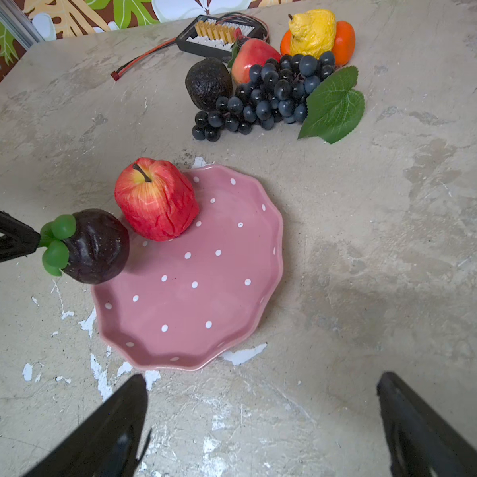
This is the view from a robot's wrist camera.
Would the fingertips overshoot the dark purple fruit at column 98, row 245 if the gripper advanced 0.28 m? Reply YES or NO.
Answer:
YES
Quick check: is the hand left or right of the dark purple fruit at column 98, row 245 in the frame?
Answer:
Right
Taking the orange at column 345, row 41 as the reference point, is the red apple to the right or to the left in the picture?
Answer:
Left
